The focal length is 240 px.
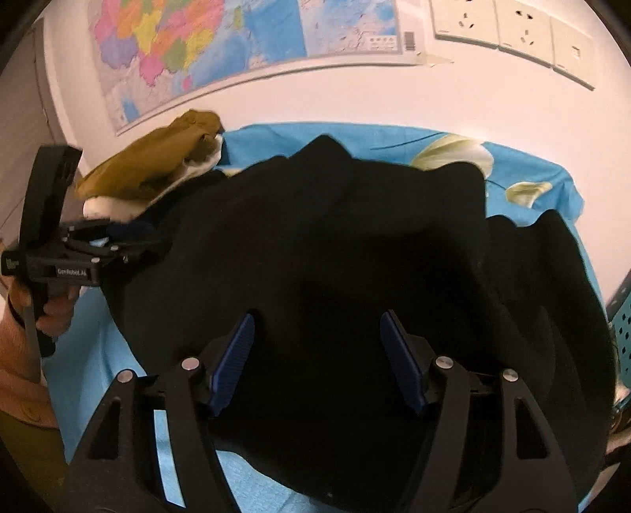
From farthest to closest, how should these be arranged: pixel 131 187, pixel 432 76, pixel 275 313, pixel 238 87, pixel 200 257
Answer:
pixel 238 87 → pixel 131 187 → pixel 432 76 → pixel 200 257 → pixel 275 313

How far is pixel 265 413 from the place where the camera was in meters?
0.095

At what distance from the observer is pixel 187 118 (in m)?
0.369

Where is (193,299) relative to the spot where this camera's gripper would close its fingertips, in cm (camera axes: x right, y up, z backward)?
(-7.7, 1.1, -0.6)

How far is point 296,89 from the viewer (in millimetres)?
312

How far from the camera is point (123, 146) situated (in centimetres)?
58.6

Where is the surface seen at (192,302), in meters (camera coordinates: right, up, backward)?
(-0.076, -0.028, -0.134)

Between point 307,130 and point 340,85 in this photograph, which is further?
point 307,130

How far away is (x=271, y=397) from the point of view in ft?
0.325

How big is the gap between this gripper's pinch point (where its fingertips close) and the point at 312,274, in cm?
2.7

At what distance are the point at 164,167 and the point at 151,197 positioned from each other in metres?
0.049

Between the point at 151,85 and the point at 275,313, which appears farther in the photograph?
the point at 151,85

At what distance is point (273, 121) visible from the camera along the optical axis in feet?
1.216

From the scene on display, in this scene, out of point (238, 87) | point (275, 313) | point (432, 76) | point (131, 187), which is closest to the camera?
point (275, 313)

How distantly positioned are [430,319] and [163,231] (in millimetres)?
241

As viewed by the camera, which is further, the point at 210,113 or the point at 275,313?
the point at 210,113

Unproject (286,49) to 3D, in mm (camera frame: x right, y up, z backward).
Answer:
(-44, 307, -261)

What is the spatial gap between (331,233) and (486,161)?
0.273 meters

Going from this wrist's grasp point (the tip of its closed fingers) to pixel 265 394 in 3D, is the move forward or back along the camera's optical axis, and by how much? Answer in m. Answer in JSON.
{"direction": "back", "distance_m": 0.029}

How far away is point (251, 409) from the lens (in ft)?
0.315

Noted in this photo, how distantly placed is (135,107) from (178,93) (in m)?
0.221

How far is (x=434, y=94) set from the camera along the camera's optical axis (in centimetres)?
23.9

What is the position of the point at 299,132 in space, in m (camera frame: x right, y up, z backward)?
(-0.028, 0.198, -0.352)

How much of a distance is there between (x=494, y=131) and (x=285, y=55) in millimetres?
318

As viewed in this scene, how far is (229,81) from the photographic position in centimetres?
32.8

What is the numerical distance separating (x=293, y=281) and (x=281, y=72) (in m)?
0.342

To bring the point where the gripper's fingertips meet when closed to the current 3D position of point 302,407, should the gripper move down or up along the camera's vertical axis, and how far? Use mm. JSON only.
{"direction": "down", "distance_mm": 32}
